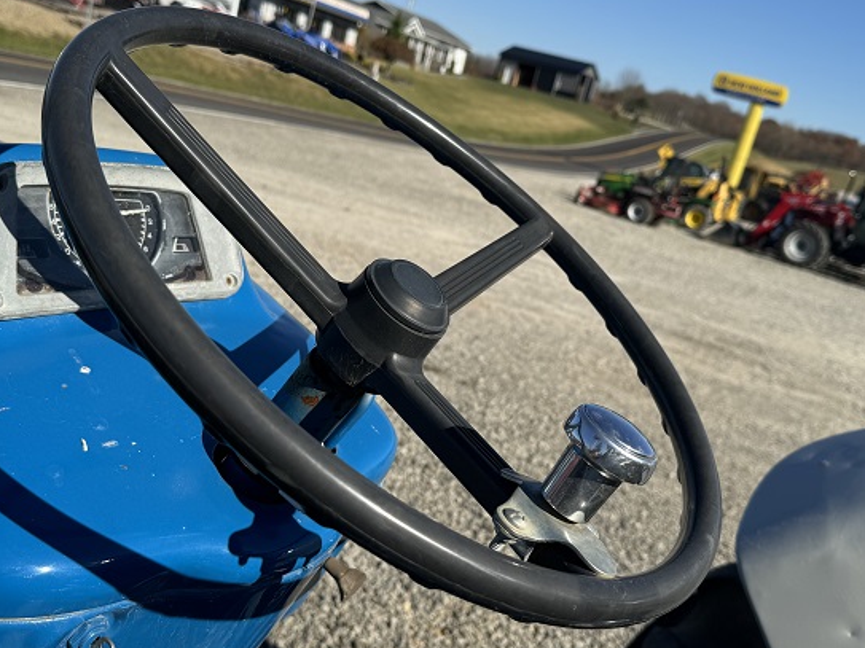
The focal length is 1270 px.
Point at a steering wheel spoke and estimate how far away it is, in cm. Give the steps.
Location: (220, 188)
Endpoints: (109, 61), (335, 312)
Size in pixels = sqrt((335 - 109)^2 + (312 - 61)^2) = 338 px
Real size ≈ 16.5 cm
Distance = focal length * real size / size in pixels = 1270 * 16.5 / 338 = 62.0 cm
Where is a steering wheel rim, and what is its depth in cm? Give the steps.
Location: (328, 303)
Endpoints: (56, 64), (668, 608)
Size in pixels = sqrt((668 - 56)^2 + (608 - 64)^2) = 819 px
Real size ≈ 38.5 cm
Distance = focal length * real size / size in pixels = 1270 * 38.5 / 819 = 59.7 cm
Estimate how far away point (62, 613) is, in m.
0.625
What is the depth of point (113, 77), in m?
0.628
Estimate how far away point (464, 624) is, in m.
0.923
